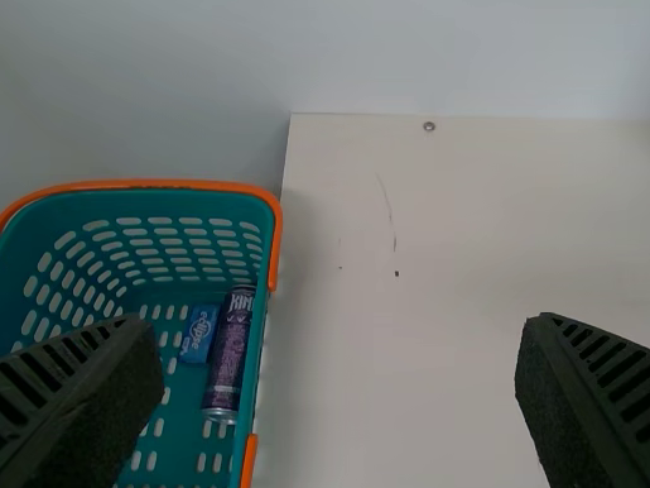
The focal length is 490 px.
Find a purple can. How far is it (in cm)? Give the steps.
Location: (230, 355)
Endpoints: (217, 418), (237, 289)
Size in the image = √((237 − 217)² + (418 − 289)²) = 131 px
Real size ≈ 15.2 cm
Depth = focal length × real size / size in the image = 490 × 15.2 / 131 = 56.9 cm
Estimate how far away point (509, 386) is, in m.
0.449
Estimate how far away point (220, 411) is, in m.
0.527
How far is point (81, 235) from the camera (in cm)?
53.8
